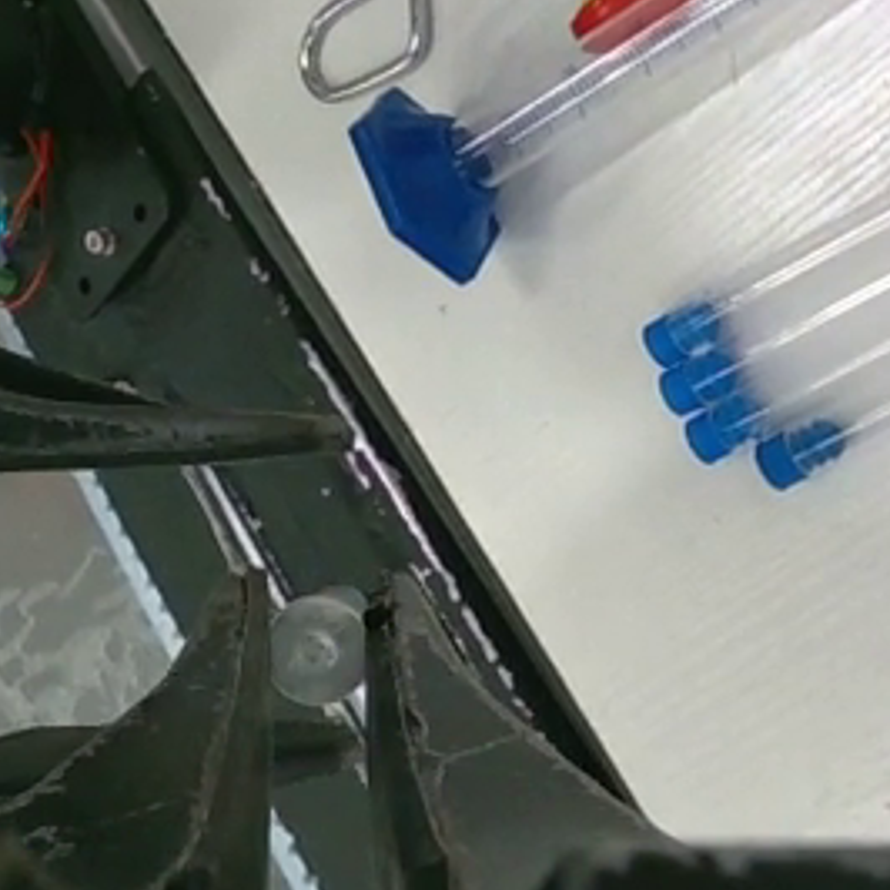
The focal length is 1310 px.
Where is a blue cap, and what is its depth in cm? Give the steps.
Pixel: (433, 189)
Opposite edges: (363, 115), (490, 243)
Apparent span = sqrt((490 - 363)^2 + (243 - 115)^2) = 180 px
Physical span ≈ 4.8 cm
Distance from the camera = focal length * physical span / apparent span = 1310 * 4.8 / 180 = 34.9 cm
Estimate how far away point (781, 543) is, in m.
0.327
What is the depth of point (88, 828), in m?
0.078
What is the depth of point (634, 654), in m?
0.359
